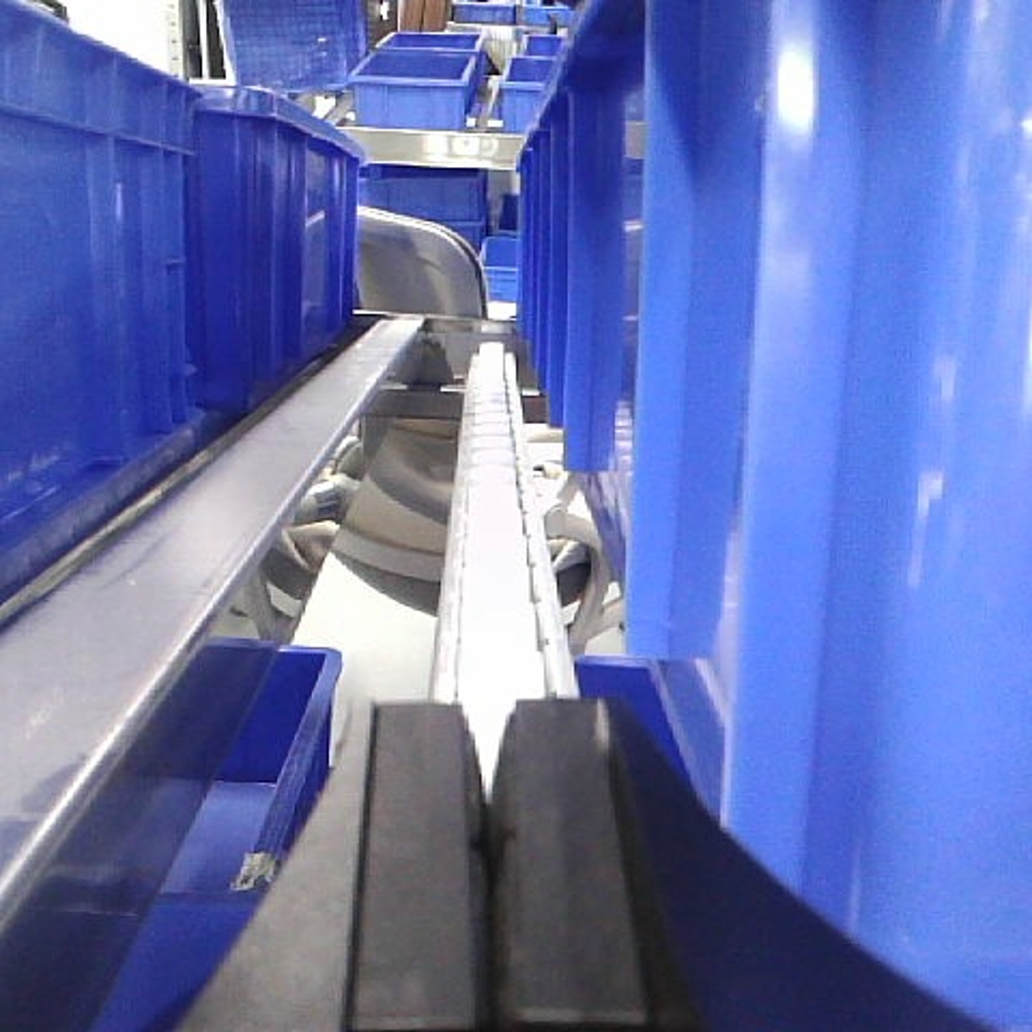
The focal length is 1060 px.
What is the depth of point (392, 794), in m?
0.093
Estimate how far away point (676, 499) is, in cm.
26.8
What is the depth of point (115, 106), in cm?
39.8
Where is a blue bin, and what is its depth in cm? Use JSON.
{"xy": [274, 170], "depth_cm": 62.4}
